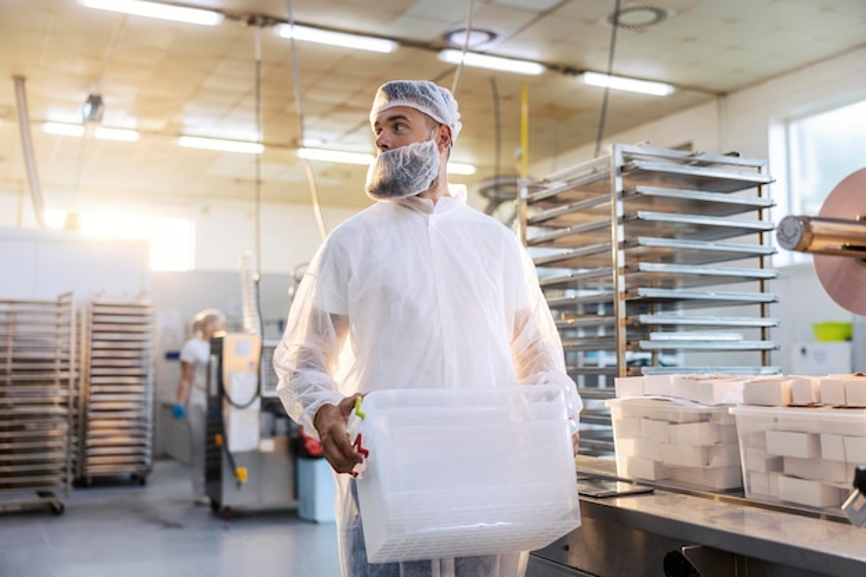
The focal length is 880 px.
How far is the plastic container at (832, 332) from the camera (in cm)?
687.5
